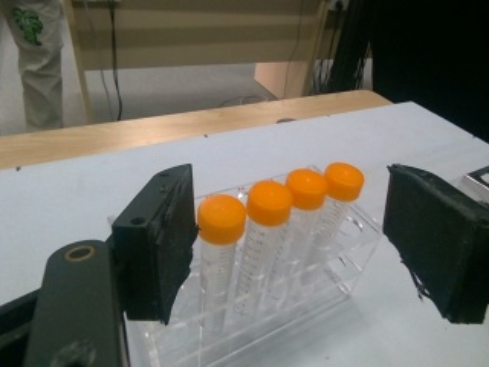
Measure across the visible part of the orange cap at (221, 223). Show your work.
True size ≈ 2.1 cm
Edge pixels: (221, 194), (221, 243)
Size in the image = 243 − 194 = 49 px
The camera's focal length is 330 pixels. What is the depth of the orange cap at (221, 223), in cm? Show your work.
Depth = focal length × true size / size in the image = 330 × 2.1 / 49 = 14.1 cm
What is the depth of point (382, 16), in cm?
136.9
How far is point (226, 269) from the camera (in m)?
0.16
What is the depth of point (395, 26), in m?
1.32
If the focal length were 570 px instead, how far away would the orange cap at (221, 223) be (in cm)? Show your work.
Depth = focal length × true size / size in the image = 570 × 2.1 / 49 = 24.4 cm
